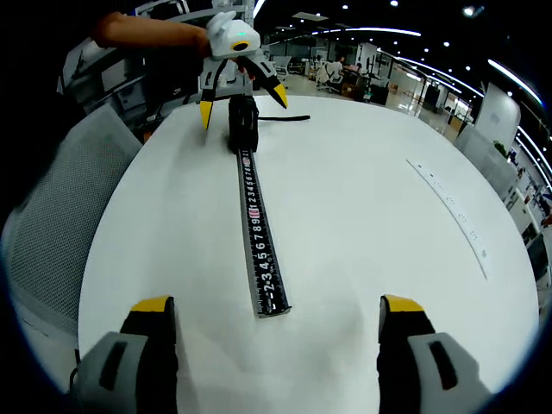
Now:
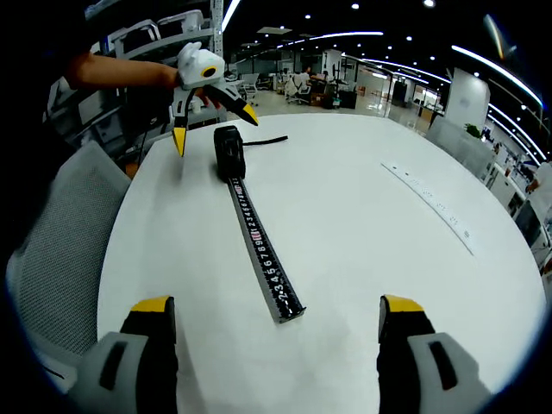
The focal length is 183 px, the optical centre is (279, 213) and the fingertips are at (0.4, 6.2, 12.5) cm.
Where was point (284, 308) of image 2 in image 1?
[266, 302]
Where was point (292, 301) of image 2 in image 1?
[277, 295]
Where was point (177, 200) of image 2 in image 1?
[182, 167]
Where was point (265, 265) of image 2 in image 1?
[256, 247]
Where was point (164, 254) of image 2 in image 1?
[158, 221]
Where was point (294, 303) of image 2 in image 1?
[280, 298]
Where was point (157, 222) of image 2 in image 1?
[161, 189]
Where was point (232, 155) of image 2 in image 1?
[244, 125]
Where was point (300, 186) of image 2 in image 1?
[315, 168]
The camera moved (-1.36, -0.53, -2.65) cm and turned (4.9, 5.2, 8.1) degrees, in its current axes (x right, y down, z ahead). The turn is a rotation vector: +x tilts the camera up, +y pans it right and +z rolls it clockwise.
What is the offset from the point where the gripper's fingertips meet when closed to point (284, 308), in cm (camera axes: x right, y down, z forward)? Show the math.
Same point in image 1: (266, 302)
Lens distortion: small
Without the rotation = (266, 302) rotated by (-4.9, -5.2, -8.1) degrees = (263, 325)
Disparity in x = 263 - 284 = -21 px
Pixels from centre = 263 - 279 = -16 px
Depth = (focal length · move right - pixels from centre · move ahead) / disparity = (183 · (-1.36) - (-16) · (-2.65)) / (-21) = (-248.88 - 42.4) / (-21) = -291.28 / (-21) = 13.9 cm
Right of the camera ≈ 0.4 cm
Down from the camera ≈ 8.0 cm
Offset = (right, down, depth) - fingertips = (0.4, 8.0, 13.9) - (0.4, 6.2, 12.5) = (0.0, 1.8, 1.4) cm
Between the fingers? no
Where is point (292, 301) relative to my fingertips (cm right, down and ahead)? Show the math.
Same point in image 1: (277, 295)
Lens distortion: small
Without the rotation = (277, 295) rotated by (-4.9, -5.2, -8.1) degrees = (273, 315)
Disparity in x = 273 - 292 = -19 px
Pixels from centre = 273 - 279 = -6 px
Depth = (focal length · move right - pixels from centre · move ahead) / disparity = (183 · (-1.36) - (-6) · (-2.65)) / (-19) = (-248.88 - 15.9) / (-19) = -264.78 / (-19) = 13.9 cm
Right of the camera ≈ 1.0 cm
Down from the camera ≈ 7.3 cm
Offset = (right, down, depth) - fingertips = (1.0, 7.3, 13.9) - (0.4, 6.2, 12.5) = (0.6, 1.1, 1.4) cm
Between the fingers? maybe
